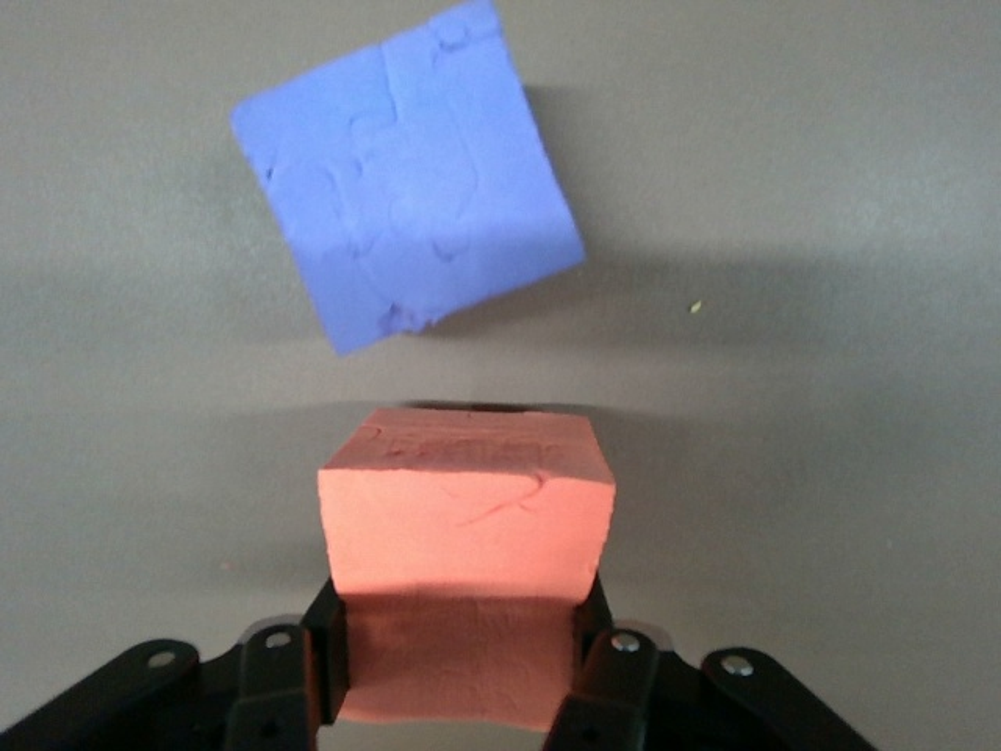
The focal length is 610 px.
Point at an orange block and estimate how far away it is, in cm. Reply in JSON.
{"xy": [466, 520], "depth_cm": 12.7}
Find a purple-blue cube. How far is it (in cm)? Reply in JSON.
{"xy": [398, 160], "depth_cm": 12.9}
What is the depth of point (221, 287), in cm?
19.2
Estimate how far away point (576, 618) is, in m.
0.132
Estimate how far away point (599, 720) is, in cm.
8.7
